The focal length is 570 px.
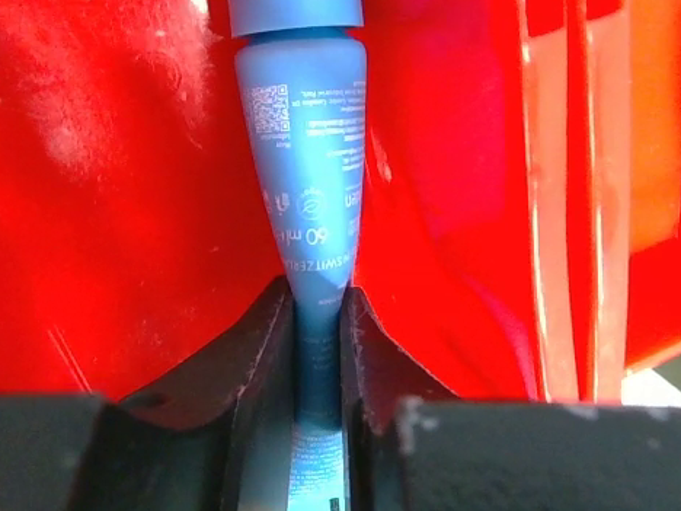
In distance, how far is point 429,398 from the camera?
77 mm

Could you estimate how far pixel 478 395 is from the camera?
15.1 centimetres

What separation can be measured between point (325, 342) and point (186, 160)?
59 millimetres

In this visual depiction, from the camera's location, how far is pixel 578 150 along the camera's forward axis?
0.304ft

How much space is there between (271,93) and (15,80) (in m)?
0.06

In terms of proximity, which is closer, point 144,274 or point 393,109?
point 393,109

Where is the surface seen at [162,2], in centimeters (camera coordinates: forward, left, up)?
(12.7, 4.1, 5.8)

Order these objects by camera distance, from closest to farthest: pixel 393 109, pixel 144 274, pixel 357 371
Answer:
pixel 357 371 → pixel 393 109 → pixel 144 274

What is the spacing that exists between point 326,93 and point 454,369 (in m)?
0.09

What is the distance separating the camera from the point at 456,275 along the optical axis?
0.14 m

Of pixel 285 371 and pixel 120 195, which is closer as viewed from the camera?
pixel 285 371

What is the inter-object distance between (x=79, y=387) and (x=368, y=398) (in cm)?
11.4

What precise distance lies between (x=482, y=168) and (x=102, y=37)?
0.291ft

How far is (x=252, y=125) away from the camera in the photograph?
119 millimetres

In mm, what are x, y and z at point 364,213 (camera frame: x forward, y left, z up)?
(165, -7, 12)

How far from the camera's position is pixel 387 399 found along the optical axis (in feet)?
0.25

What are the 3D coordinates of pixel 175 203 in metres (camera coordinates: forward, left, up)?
(0.149, 0.043, 0.014)

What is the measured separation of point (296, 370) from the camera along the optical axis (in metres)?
0.13

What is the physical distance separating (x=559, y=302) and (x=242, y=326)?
6.0 centimetres

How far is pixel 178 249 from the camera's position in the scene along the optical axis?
15.5 cm

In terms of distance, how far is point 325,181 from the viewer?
0.12 meters

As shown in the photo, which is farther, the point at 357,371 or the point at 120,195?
the point at 120,195

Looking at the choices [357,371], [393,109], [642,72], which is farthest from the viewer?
[642,72]
